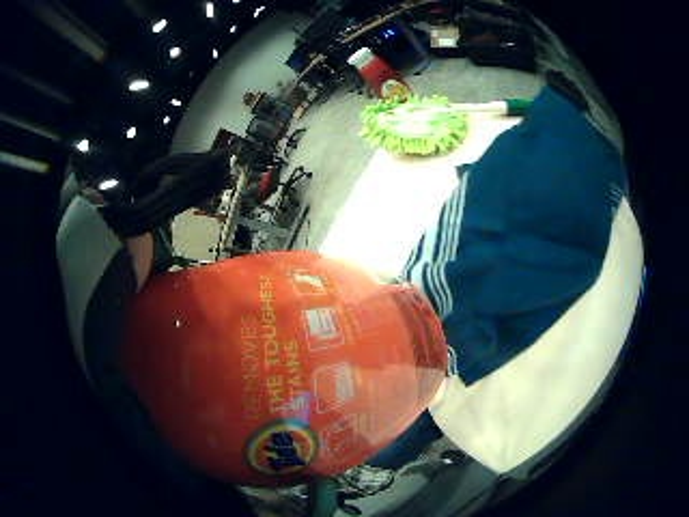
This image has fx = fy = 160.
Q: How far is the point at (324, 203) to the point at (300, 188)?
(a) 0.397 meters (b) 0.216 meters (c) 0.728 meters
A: c
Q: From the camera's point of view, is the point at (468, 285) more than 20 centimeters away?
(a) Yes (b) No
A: b
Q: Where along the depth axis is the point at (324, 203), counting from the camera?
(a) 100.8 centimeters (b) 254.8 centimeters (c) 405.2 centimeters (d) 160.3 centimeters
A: d
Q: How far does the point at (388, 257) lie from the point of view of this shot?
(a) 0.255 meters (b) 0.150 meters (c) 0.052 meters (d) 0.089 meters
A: a
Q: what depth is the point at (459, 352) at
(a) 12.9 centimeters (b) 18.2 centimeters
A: a
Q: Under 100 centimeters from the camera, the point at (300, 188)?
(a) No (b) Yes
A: a
